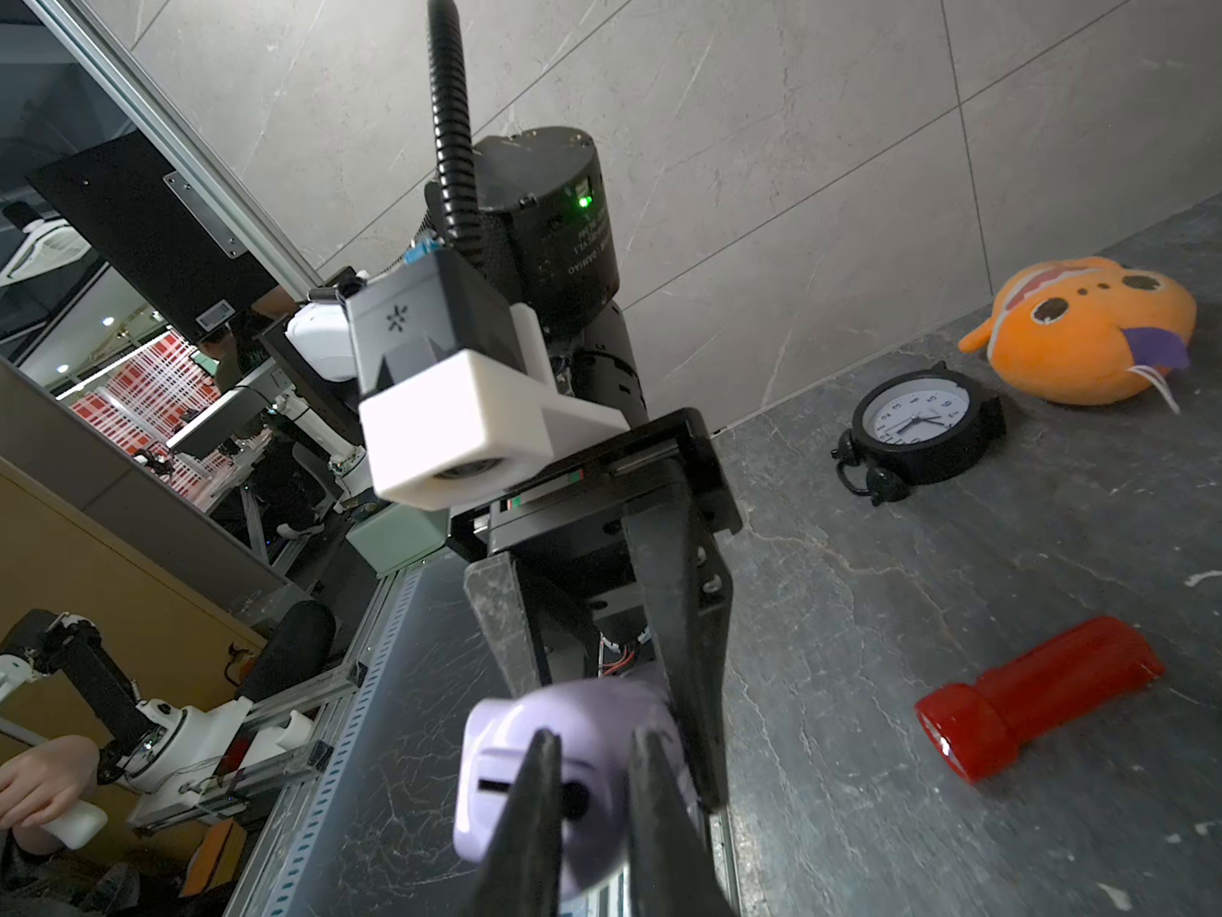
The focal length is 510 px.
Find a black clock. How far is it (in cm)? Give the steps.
Location: (928, 422)
Opposite edges: (892, 378), (937, 481)
Span in pixels = sqrt((937 - 892)**2 + (481 - 378)**2) = 112 px
Actual span ~ 10.7 cm
Distance = focal length * actual span / span in pixels = 510 * 10.7 / 112 = 48.7 cm
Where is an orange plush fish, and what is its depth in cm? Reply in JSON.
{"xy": [1085, 332], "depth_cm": 37.2}
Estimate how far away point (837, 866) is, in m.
0.32
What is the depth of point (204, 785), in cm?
70.5
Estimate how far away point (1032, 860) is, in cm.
27.3
